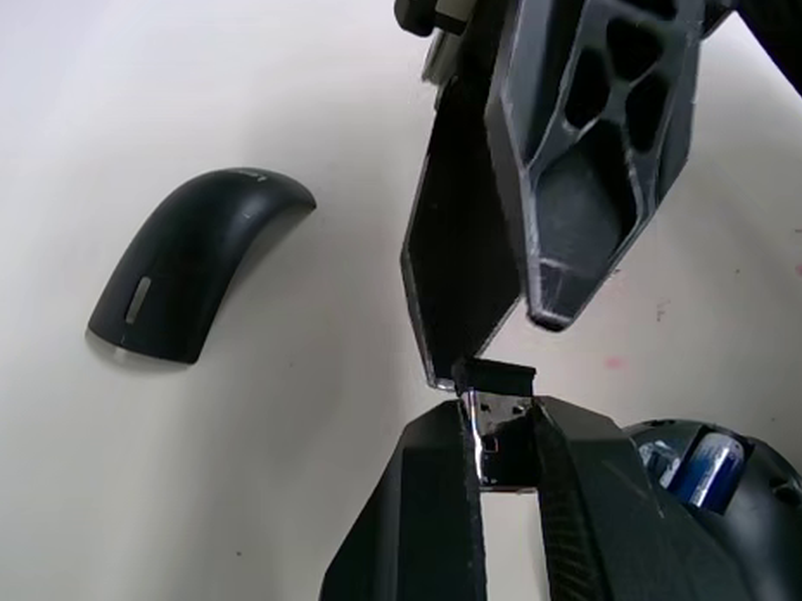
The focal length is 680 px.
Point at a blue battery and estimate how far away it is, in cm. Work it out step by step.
Position in the image: (699, 467)
Edge pixels: (688, 457), (737, 482)
Size in the image = sqrt((737 - 688)^2 + (482 - 457)^2) = 55 px
True size ≈ 1.4 cm
Distance = focal length * true size / size in the image = 680 * 1.4 / 55 = 17.3 cm
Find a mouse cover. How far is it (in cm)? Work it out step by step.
Position in the image: (199, 258)
Edge pixels: (125, 348), (263, 172)
Size in the image = sqrt((263 - 125)^2 + (348 - 172)^2) = 224 px
True size ≈ 9.6 cm
Distance = focal length * true size / size in the image = 680 * 9.6 / 224 = 29.1 cm
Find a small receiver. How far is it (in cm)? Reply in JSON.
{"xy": [500, 436], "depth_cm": 9.6}
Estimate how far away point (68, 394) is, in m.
0.276
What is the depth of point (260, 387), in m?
0.260
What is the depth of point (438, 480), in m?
0.075
